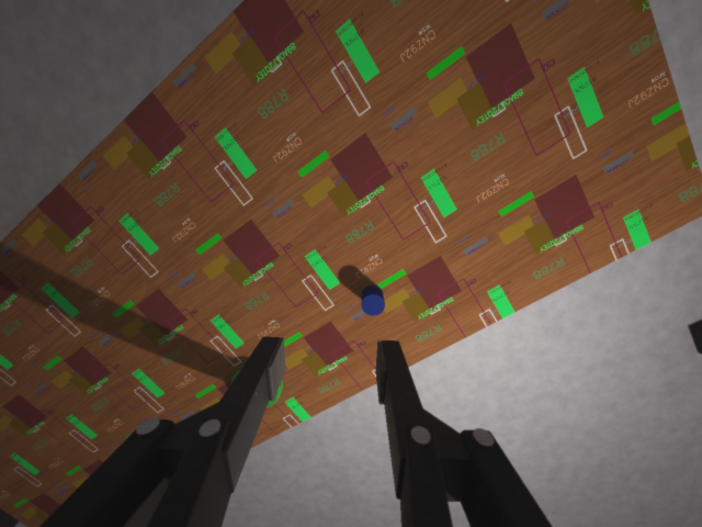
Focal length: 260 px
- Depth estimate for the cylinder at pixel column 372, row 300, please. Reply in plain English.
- Somewhere near 38.4 cm.
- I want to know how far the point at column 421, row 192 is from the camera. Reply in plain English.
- 37.1 cm from the camera.
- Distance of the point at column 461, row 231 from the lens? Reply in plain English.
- Roughly 38.5 cm from the viewpoint.
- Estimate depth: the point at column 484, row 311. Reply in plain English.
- It's 42.1 cm away.
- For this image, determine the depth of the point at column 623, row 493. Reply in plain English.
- Somewhere near 152.9 cm.
